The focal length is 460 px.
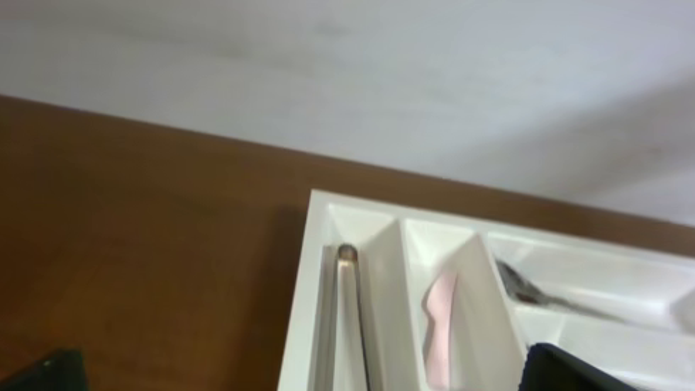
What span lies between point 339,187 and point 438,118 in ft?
0.527

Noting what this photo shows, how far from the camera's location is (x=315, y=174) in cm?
59.9

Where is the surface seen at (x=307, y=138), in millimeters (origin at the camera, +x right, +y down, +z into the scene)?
(-57, -79, 640)

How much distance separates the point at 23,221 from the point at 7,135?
194mm

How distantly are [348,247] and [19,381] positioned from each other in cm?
38.4

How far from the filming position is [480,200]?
2.053 feet

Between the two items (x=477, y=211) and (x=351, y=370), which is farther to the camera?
(x=477, y=211)

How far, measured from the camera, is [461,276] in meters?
0.461

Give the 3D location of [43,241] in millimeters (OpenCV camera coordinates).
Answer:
(-284, 43, 404)

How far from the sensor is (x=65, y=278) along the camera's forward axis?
37.3 cm

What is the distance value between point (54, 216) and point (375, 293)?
32.5 centimetres

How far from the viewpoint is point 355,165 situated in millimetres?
642

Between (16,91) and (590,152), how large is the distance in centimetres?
80.0

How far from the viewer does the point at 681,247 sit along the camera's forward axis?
622 millimetres

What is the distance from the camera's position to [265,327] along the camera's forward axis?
372 millimetres

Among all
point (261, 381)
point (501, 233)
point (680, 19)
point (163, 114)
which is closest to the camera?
point (261, 381)

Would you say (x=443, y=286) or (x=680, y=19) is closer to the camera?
(x=443, y=286)

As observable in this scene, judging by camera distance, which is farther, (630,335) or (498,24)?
(498,24)

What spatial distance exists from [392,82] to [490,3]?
140mm

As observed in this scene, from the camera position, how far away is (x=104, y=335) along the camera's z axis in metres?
0.334

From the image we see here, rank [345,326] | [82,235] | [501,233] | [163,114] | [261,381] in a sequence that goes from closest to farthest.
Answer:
[261,381]
[345,326]
[82,235]
[501,233]
[163,114]

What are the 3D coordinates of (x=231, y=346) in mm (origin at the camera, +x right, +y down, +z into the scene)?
(-90, 118, 350)

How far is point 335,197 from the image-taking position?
1.539 feet
